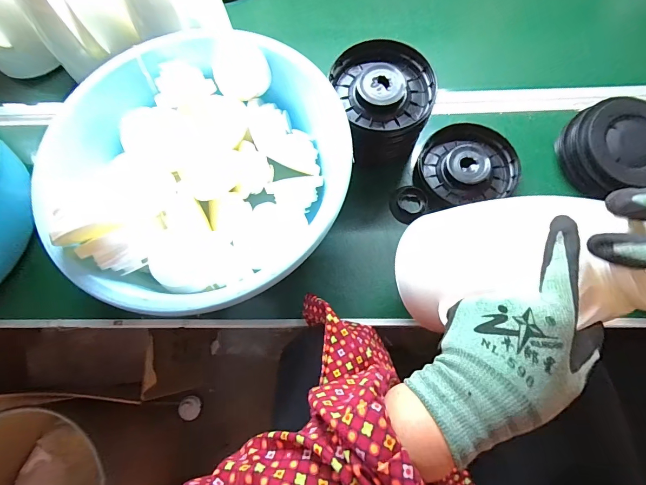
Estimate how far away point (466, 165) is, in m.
0.523
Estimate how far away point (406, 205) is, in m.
0.523
